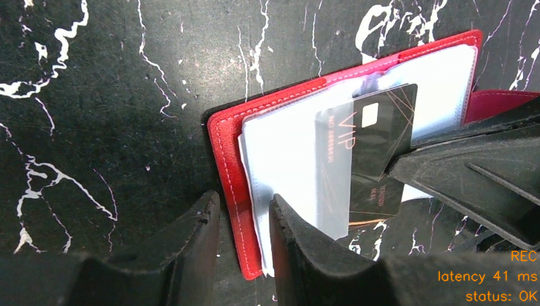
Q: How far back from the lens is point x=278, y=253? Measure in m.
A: about 0.103 m
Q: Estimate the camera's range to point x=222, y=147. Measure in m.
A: about 0.137 m
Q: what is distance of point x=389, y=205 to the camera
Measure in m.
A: about 0.196 m
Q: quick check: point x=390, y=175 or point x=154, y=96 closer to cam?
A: point x=154, y=96
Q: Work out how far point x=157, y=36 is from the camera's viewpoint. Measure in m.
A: about 0.107 m
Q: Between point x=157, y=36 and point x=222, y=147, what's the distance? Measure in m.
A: about 0.051 m
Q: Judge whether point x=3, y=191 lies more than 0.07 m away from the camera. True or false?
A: true
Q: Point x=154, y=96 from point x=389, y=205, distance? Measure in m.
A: about 0.148 m
